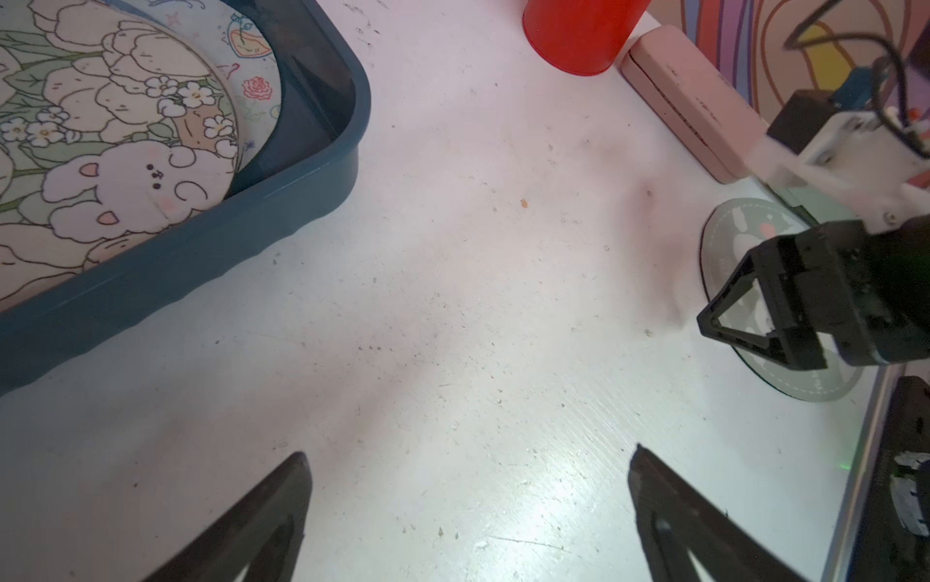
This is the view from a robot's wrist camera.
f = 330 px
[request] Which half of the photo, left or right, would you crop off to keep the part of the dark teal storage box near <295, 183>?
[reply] Right.
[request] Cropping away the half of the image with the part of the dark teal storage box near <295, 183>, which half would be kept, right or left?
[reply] Right.
